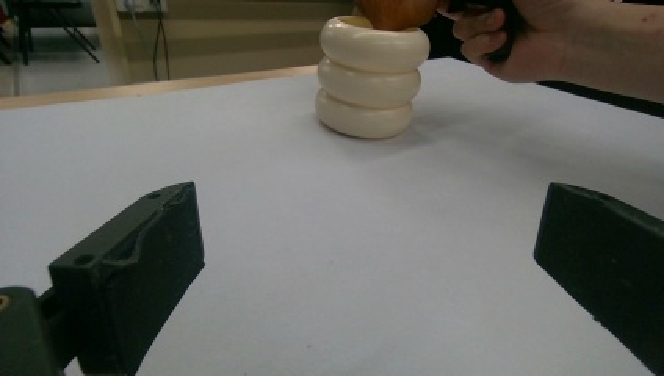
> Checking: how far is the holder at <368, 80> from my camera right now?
about 303 millimetres
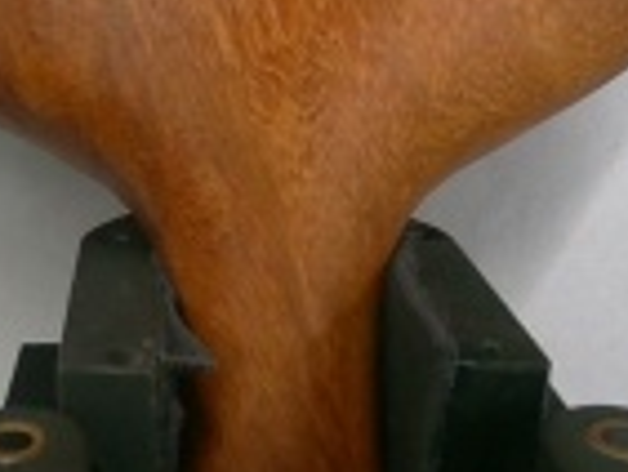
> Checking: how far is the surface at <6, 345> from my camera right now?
about 109 millimetres
